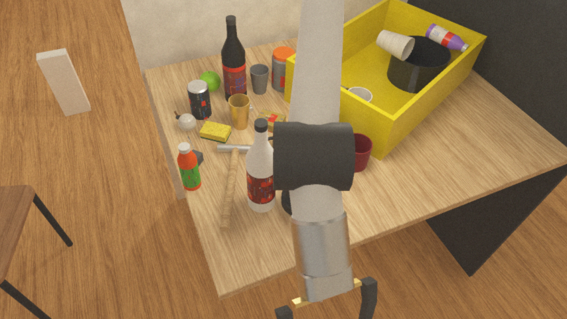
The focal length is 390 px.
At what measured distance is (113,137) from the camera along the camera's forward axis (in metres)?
2.416

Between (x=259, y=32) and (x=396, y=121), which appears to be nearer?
(x=396, y=121)

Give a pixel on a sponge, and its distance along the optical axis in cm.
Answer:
(215, 132), 121.5 cm

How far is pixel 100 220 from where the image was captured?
79.84 inches

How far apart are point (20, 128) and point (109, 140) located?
0.582 m

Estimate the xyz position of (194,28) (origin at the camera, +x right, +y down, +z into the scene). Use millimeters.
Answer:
(-332, -485, 1452)

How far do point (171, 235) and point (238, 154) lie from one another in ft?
3.315

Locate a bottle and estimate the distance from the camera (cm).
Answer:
(188, 167), 102.4 cm

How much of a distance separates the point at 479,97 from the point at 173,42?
3.723 feet

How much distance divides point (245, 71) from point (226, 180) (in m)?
0.380

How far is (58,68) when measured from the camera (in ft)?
7.469

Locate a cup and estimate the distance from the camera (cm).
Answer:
(240, 113), 119.8 cm

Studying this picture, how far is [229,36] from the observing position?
1.173m

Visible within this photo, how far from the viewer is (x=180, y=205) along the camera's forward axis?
2.106 metres

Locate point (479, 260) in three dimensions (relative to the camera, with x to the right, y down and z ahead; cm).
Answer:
(89.6, 46.6, 180.7)

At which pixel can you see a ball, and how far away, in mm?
(186, 122), 1212 mm

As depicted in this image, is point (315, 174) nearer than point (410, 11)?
Yes

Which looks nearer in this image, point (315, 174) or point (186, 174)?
point (315, 174)

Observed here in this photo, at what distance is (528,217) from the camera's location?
7.039 ft

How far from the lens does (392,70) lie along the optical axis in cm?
142.6

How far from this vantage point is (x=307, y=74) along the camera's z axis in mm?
483
